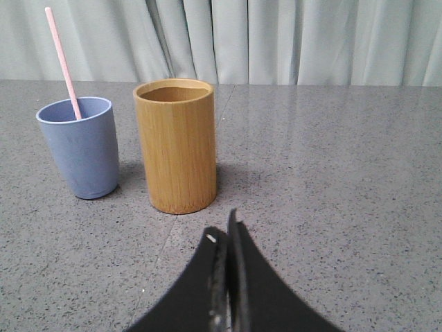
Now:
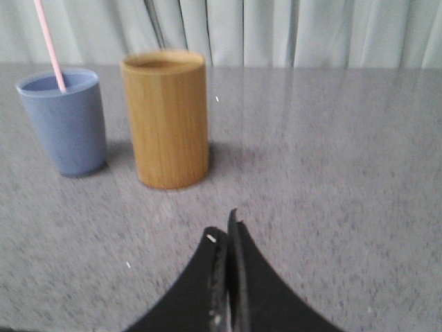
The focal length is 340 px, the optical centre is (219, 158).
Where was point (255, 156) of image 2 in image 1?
[260, 179]
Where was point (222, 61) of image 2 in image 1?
[227, 78]
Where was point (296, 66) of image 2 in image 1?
[299, 83]
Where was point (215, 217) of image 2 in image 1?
hidden
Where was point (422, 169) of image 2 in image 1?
[421, 194]
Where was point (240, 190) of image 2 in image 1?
[247, 215]
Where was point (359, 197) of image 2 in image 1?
[361, 222]
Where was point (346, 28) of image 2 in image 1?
[349, 46]
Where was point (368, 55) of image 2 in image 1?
[370, 73]
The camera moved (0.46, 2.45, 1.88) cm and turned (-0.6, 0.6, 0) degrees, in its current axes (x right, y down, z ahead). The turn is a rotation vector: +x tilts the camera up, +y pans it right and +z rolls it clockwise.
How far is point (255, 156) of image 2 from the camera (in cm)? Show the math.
In image 1: (260, 179)
Lens distortion: small
Without the rotation = (260, 179) rotated by (0.6, -0.6, 0) degrees = (256, 175)
Shift in y = 175 - 156 = 19 px
Pixels from centre = 175 - 158 = 17 px
Depth = (focal length × move down - pixels from centre × move ahead) / shift = (340 × 2.45 - 17 × 1.88) / 19 = (833 - 31.96) / 19 = 801.04 / 19 = 42.2 cm
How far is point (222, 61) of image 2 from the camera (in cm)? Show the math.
In image 1: (227, 78)
Lens distortion: small
Without the rotation = (227, 78) rotated by (0.6, -0.6, 0) degrees = (223, 74)
Shift in y = 74 - 61 = 13 px
Pixels from centre = 74 - 158 = -84 px
Depth = (focal length × move down - pixels from centre × move ahead) / shift = (340 × 2.45 - (-84) × 1.88) / 13 = (833 - (-157.92)) / 13 = 990.92 / 13 = 76.2 cm
